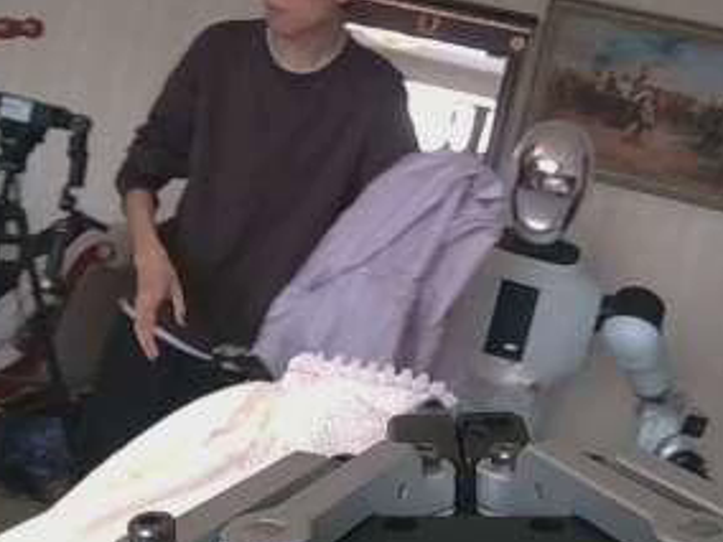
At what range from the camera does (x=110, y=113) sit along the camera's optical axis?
384.9 centimetres

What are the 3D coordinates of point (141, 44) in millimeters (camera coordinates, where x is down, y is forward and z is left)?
(-872, 3804, 839)

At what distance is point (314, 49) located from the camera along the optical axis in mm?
1796

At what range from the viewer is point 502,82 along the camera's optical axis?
3448 mm

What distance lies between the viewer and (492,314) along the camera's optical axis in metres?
1.80

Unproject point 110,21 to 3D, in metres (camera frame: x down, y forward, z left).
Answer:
(-0.967, 3.829, 0.964)

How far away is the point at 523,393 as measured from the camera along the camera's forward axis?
182.0 centimetres

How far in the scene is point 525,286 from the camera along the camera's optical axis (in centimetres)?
178.3

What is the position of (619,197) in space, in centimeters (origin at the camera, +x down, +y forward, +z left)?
(-25.9, 342.5, -90.0)

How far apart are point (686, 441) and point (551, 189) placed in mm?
476

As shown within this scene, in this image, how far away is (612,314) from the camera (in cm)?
179.2

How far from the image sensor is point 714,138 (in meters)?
3.33

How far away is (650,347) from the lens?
5.877ft

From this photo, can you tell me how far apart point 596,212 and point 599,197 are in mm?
54

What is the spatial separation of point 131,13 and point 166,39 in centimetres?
18.1
